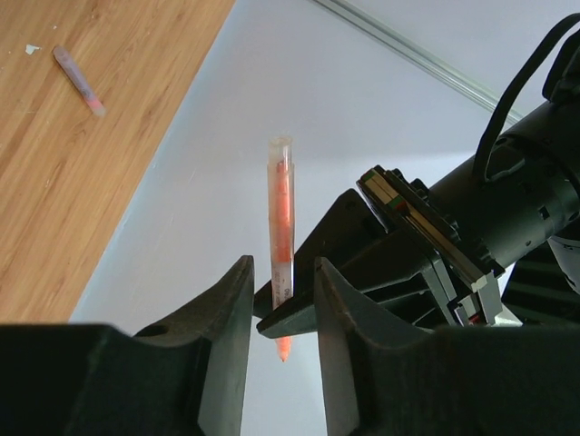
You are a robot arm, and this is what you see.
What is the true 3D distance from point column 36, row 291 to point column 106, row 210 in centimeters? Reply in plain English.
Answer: approx 17.4 centimeters
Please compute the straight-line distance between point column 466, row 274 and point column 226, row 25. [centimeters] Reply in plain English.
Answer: Looks like 82.7 centimeters.
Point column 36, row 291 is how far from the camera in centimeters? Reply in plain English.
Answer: 48.0 centimeters.
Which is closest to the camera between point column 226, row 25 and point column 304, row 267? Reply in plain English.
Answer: Point column 304, row 267.
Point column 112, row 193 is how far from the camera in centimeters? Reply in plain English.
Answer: The camera is 59.2 centimeters from point column 112, row 193.
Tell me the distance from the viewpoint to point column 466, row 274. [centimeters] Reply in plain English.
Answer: 14.2 centimeters, roughly.
